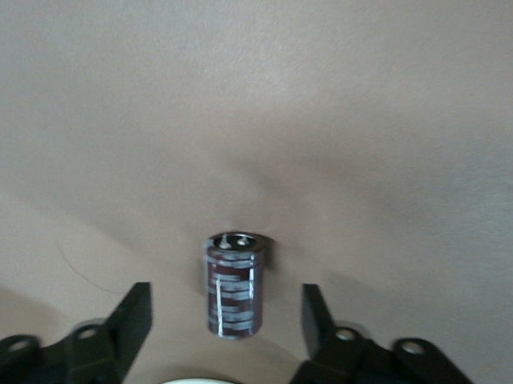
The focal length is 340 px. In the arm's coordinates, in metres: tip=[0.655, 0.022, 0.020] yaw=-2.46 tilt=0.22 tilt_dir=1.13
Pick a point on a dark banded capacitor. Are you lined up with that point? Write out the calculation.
Dark banded capacitor: at (233, 253)
Going straight down, the gripper lands at: (225, 308)
Error right in the image ≈ 0.003 m
Error up in the image ≈ 0.028 m
Image right, in the arm's axes = (cos(yaw), sin(yaw)) = (cos(-2.46), sin(-2.46)) = (-0.777, -0.630)
Image up, in the arm's axes = (-sin(yaw), cos(yaw)) = (0.630, -0.777)
Move = error right × image right + error up × image up = 0.003 × (-0.777, -0.630) + 0.028 × (0.630, -0.777) = (0.015, -0.024) m
Target = tip + move = (0.655, 0.022) + (0.015, -0.024) = (0.670, -0.002) m
Distance to move = √(0.015² + (-0.024)²) = 0.028 m
Lined up (within 0.02 m)? 0.028 ≥ 0.02, so no
